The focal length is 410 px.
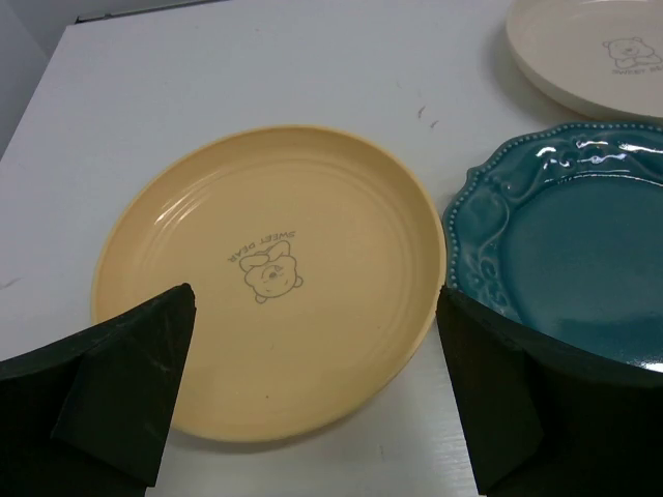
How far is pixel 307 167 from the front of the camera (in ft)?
0.939

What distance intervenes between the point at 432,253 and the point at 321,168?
0.106 metres

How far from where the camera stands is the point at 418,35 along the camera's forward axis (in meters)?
0.366

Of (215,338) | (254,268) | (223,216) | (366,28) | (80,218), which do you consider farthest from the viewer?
(366,28)

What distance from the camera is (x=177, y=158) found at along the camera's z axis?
0.313m

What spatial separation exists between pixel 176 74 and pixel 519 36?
0.302 m

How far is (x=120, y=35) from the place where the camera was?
0.423 meters

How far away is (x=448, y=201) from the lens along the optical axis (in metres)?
0.263

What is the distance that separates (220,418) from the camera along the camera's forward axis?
19.8 centimetres

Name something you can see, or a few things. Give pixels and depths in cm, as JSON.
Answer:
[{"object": "cream plate", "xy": [601, 51], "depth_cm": 32.1}, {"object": "teal scalloped plate", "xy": [580, 238], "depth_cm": 23.2}]

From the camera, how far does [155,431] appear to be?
116mm

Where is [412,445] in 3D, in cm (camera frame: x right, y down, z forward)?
(3.6, 9.3, 19.0)

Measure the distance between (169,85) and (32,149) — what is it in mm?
126

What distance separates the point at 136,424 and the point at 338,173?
0.684 ft

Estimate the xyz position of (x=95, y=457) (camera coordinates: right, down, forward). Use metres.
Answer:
(-0.051, 0.044, 0.086)

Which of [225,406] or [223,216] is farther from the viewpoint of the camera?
[223,216]

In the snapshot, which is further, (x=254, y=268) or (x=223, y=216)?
(x=223, y=216)

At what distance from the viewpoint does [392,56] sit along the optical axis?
35.3 centimetres
